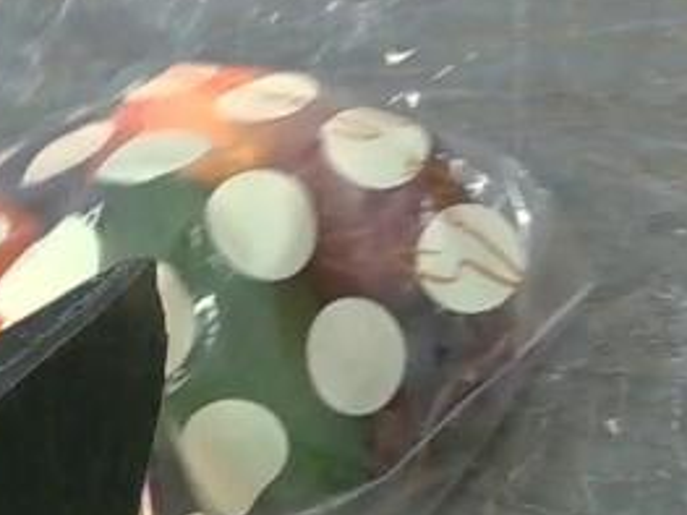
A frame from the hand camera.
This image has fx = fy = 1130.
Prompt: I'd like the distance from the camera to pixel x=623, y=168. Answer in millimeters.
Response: 399 mm

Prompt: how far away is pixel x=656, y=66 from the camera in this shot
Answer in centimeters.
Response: 42.1 cm

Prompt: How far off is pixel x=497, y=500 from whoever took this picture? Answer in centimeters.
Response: 34.7 cm

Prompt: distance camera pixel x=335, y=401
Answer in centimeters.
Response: 28.7 cm

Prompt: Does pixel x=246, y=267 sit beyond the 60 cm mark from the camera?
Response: no

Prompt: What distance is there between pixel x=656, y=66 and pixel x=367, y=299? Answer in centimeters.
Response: 19.1 cm

